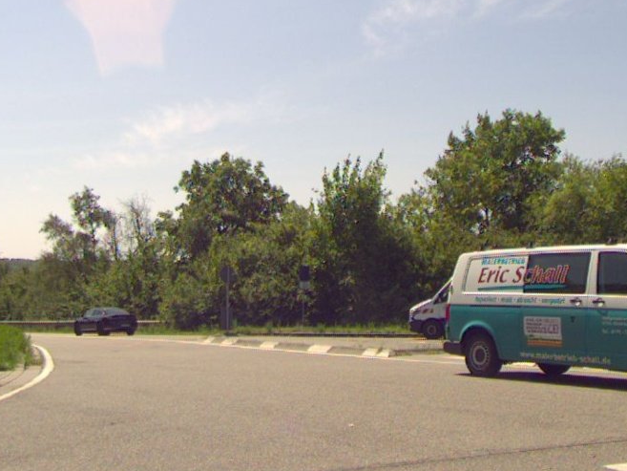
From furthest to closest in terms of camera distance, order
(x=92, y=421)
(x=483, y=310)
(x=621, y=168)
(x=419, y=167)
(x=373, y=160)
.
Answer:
(x=419, y=167) > (x=373, y=160) > (x=621, y=168) > (x=483, y=310) > (x=92, y=421)

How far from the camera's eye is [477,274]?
14978mm

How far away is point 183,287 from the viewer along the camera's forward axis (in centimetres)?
4753

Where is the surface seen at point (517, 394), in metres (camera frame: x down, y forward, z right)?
(1.77, 11.11, 2.36)

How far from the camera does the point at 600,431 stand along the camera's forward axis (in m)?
8.53

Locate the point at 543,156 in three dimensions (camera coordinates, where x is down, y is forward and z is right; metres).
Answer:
(-3.37, 43.20, 10.22)

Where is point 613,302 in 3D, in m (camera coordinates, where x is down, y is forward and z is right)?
(0.86, 12.81, 3.96)

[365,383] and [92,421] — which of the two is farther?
[365,383]

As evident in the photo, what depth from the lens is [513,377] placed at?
13168mm

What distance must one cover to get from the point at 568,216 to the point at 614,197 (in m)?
1.90

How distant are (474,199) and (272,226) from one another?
9.61 metres

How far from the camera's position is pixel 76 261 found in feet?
223

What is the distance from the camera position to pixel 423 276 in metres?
39.4

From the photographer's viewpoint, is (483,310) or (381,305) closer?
(483,310)

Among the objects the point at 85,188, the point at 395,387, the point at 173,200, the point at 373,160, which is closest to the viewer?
the point at 395,387

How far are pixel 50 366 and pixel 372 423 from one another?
7.87 m

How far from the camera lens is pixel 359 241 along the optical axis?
137ft

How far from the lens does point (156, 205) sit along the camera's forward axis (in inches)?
2204

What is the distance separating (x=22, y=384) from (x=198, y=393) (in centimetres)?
263

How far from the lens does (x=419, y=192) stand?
44203 mm

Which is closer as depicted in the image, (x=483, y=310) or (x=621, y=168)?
(x=483, y=310)

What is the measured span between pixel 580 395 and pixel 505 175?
35.9 metres

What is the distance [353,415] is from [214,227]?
3862cm
